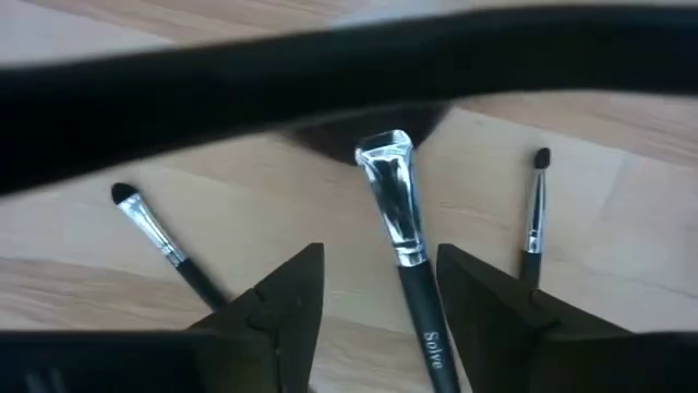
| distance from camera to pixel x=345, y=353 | 14.4 cm |
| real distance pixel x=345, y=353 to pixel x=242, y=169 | 8.4 cm |
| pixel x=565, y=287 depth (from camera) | 13.2 cm |
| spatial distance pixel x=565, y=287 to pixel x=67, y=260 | 19.5 cm |
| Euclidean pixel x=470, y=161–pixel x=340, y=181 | 4.6 cm |
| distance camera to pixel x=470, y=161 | 12.3 cm |
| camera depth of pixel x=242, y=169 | 12.8 cm |
